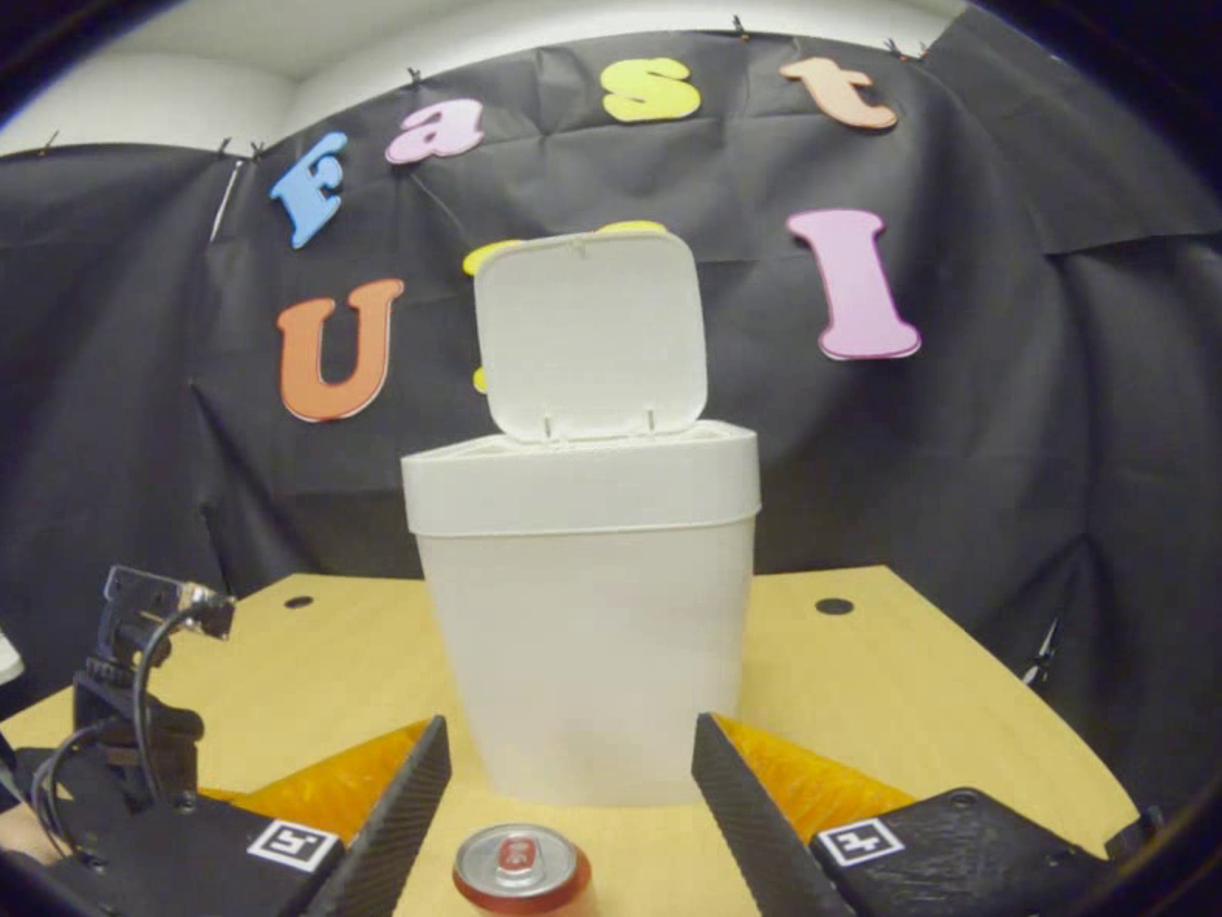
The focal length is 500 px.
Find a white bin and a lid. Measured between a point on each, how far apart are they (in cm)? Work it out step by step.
White bin: pixel (586, 508), depth ≈ 23.8 cm
Lid: pixel (592, 327), depth ≈ 39.5 cm
Difference in the image plane ≈ 17.5 cm
Depth difference = 39.5 - 23.8 = 15.7 cm
Total distance = √(difference in the image plane² + depth difference²) = √(17.5² + 15.7²) = 23.5 cm
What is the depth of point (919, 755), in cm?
28.3
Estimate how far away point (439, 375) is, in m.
0.798
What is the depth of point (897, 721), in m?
0.336
